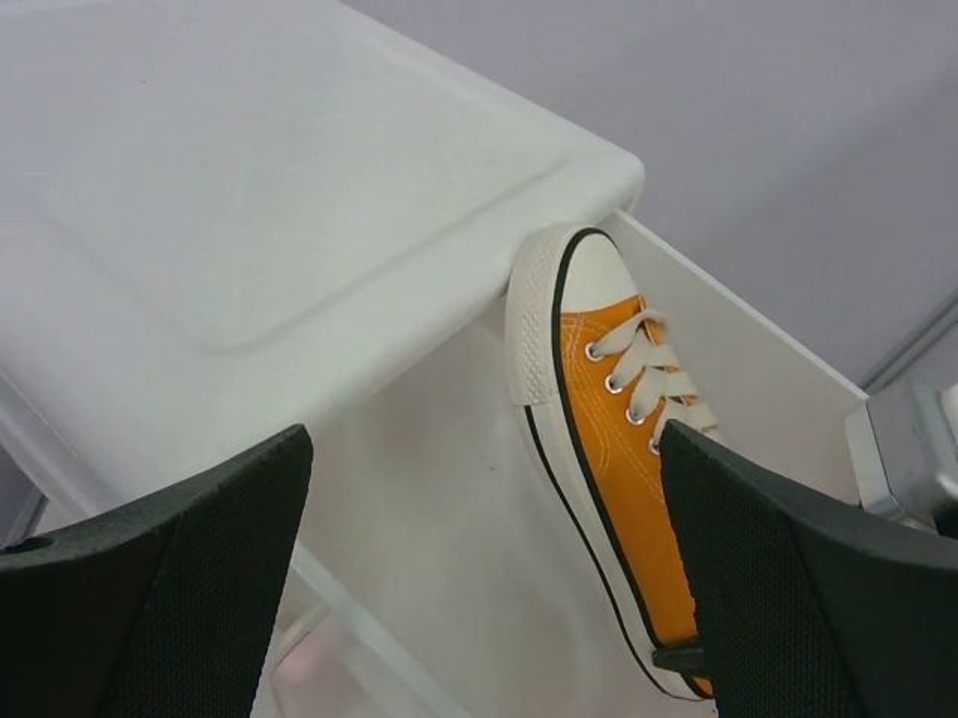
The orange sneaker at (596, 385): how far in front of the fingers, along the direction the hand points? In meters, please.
0.078
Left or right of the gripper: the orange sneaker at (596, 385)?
right
